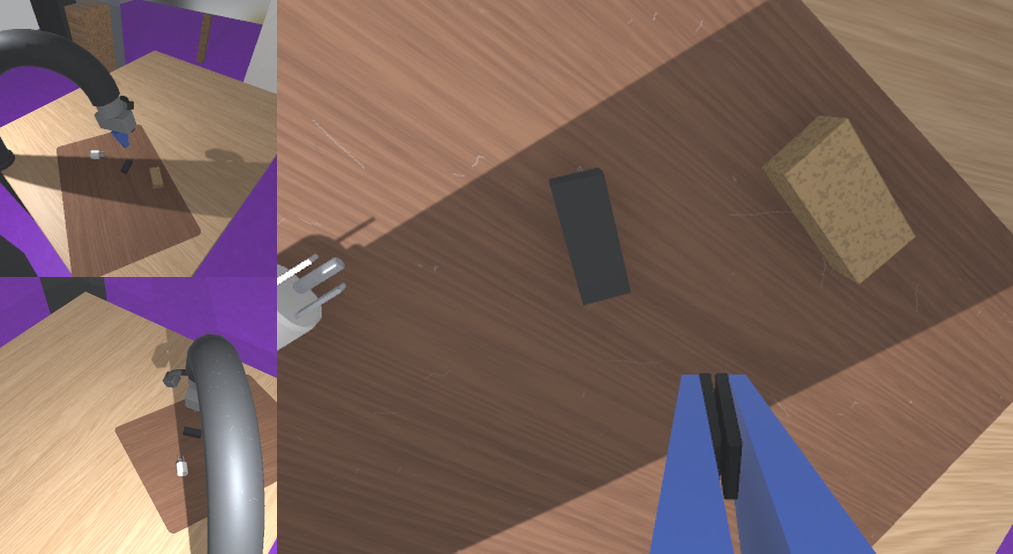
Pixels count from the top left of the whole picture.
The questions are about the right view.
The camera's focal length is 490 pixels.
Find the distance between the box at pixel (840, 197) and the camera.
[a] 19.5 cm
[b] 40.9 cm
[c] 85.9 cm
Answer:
[a] 19.5 cm
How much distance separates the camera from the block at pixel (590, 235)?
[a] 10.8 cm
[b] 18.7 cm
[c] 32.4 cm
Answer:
[b] 18.7 cm
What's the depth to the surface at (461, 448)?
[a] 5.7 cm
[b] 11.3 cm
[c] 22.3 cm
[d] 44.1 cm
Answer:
[c] 22.3 cm
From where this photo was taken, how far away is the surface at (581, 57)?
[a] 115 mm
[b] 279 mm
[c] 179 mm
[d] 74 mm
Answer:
[c] 179 mm
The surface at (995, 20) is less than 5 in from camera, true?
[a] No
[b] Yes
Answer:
[a] No
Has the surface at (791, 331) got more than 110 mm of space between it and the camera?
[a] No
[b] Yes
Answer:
[b] Yes
